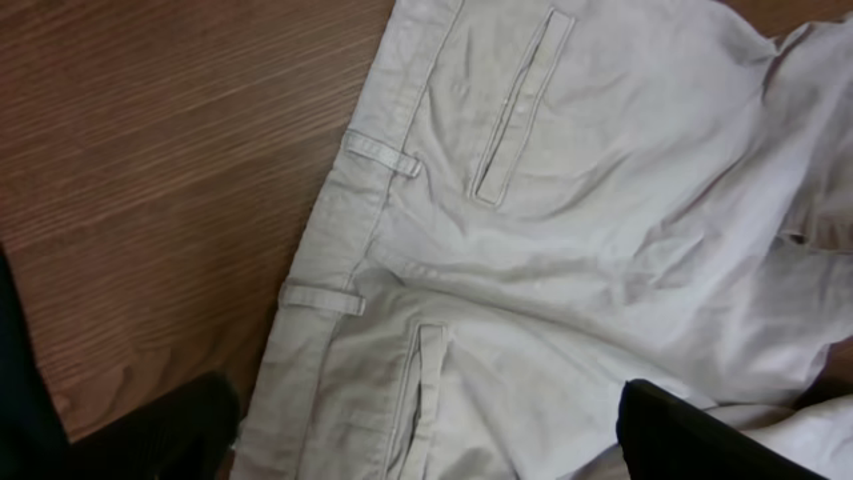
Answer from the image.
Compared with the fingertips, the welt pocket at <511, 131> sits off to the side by 2 inches to the right.
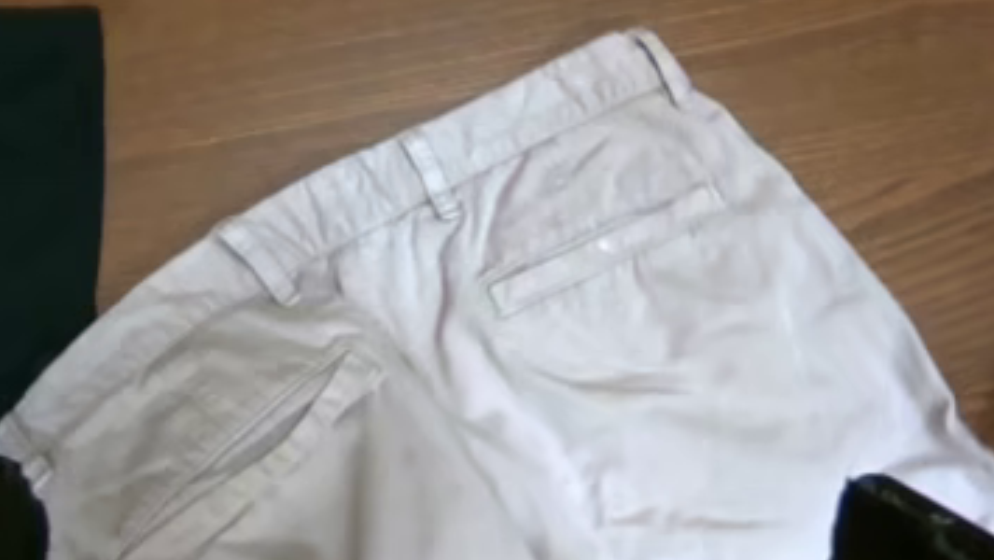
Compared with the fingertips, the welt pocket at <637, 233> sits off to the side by 4 inches to the right.
